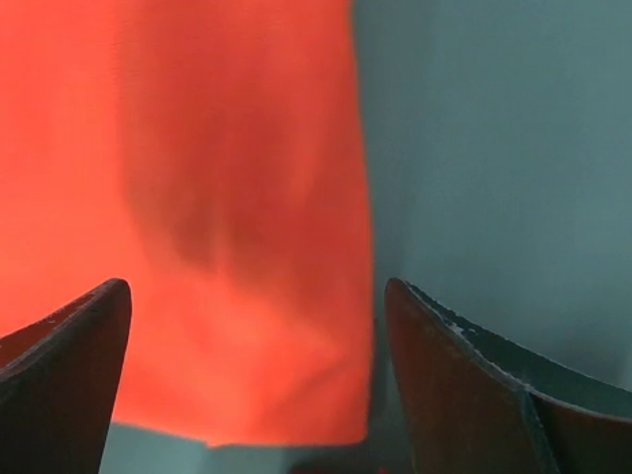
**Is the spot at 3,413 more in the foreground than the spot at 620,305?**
yep

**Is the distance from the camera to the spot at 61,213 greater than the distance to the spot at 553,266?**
nope

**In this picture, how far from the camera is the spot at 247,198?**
Relative to the camera, the spot at 247,198 sits at a depth of 19.3 cm.

